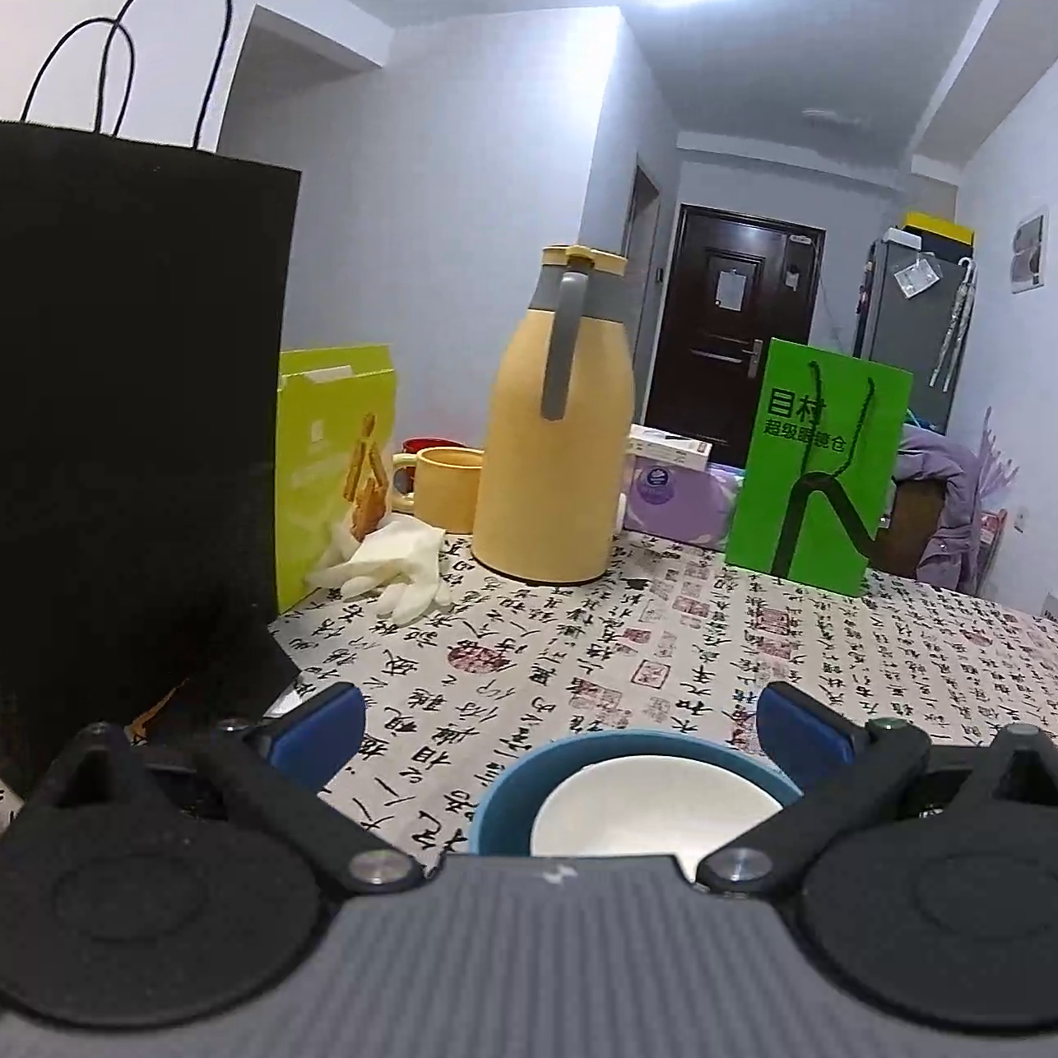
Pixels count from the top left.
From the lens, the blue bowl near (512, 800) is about 23.0 cm away.
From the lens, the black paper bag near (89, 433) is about 23.5 cm away.
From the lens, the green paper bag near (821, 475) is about 66.5 cm away.
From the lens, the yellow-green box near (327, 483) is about 48.7 cm away.
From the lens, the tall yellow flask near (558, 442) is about 54.5 cm away.
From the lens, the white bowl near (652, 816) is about 24.2 cm away.
